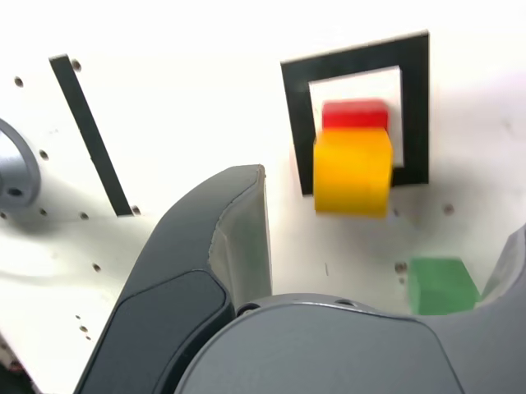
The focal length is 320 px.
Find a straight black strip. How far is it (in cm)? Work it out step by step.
Position in the image: (89, 135)
Edges: (57, 57), (124, 215)
Apparent span = sqrt((124 - 57)^2 + (215 - 57)^2) = 172 px
Actual span ≈ 14.8 cm
Distance = focal length * actual span / apparent span = 320 * 14.8 / 172 = 27.5 cm
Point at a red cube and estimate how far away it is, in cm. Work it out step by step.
Position in the image: (353, 115)
Edges: (322, 114), (389, 114)
Apparent span = 389 - 322 = 67 px
Actual span ≈ 3.9 cm
Distance = focal length * actual span / apparent span = 320 * 3.9 / 67 = 18.6 cm
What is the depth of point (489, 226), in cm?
24.7
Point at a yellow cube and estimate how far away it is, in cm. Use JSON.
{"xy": [352, 171], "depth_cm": 17.1}
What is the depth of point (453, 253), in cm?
26.2
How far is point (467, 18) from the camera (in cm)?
19.5
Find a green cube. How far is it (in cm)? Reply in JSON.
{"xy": [441, 284], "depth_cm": 23.9}
